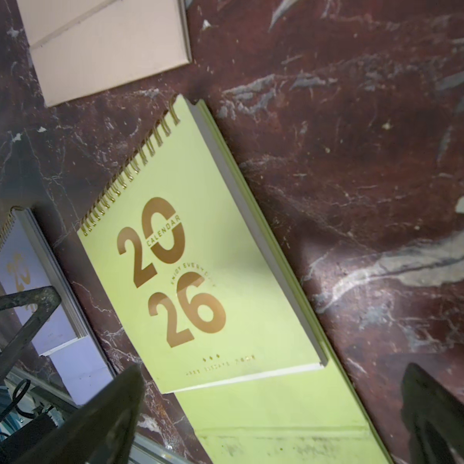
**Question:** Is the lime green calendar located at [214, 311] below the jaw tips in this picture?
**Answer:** no

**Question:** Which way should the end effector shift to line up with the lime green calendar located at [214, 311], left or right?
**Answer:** left

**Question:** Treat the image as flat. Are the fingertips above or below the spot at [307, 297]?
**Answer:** below

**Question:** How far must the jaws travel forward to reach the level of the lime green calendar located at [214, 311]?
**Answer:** 49 mm

